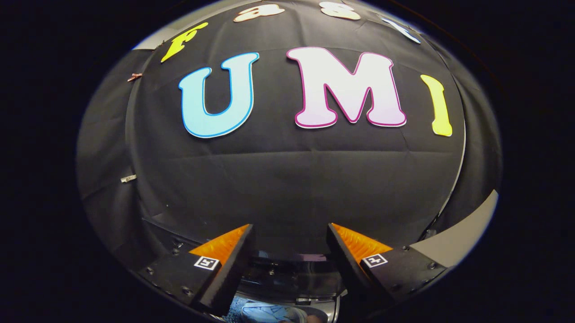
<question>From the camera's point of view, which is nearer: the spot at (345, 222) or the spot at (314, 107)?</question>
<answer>The spot at (314, 107).</answer>
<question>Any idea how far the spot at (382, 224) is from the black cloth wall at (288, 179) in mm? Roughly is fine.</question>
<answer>412 millimeters.</answer>
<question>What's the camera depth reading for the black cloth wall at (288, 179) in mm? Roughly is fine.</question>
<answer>425 millimeters.</answer>
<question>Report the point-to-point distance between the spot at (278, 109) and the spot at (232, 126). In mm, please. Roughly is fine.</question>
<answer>146 millimeters.</answer>
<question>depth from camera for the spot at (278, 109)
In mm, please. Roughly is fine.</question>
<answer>369 millimeters.</answer>
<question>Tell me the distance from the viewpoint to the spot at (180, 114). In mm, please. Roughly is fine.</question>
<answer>383 millimeters.</answer>
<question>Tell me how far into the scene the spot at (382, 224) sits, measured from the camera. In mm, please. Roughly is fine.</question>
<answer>443 millimeters.</answer>
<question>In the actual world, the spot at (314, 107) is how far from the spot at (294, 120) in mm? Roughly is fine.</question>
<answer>69 millimeters.</answer>
